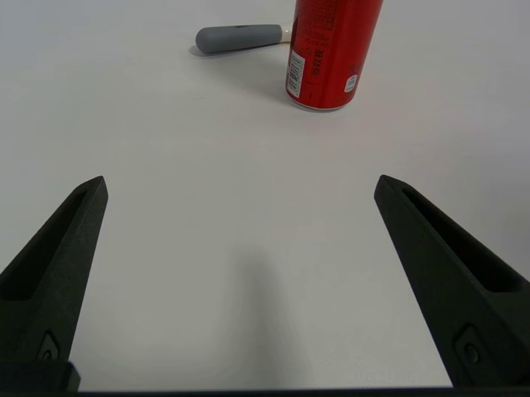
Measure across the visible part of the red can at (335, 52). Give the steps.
Physical size: about 5.5 cm
Edges: (290, 46), (365, 57)
Size in pixels = sqrt((365 - 290)^2 + (57 - 46)^2) = 76 px
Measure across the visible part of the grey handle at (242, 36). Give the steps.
Physical size: about 8.8 cm
Edges: (195, 41), (282, 32)
Size in pixels = sqrt((282 - 195)^2 + (41 - 32)^2) = 87 px
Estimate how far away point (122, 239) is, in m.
0.204
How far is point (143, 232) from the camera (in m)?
0.208
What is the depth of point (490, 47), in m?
0.353
